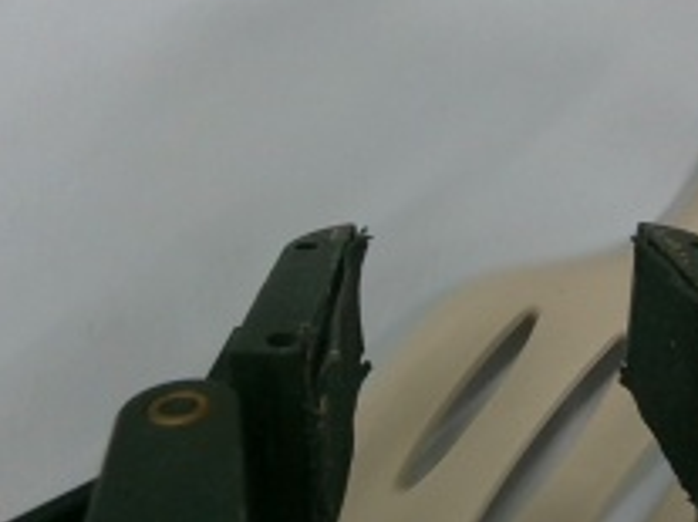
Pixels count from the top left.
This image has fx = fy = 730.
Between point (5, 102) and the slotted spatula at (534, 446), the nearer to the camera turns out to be the slotted spatula at (534, 446).
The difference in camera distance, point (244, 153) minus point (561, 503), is 3 centimeters.
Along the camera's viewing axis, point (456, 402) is 16 centimeters out.
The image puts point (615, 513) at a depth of 15 centimeters.
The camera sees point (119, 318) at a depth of 17 centimeters.
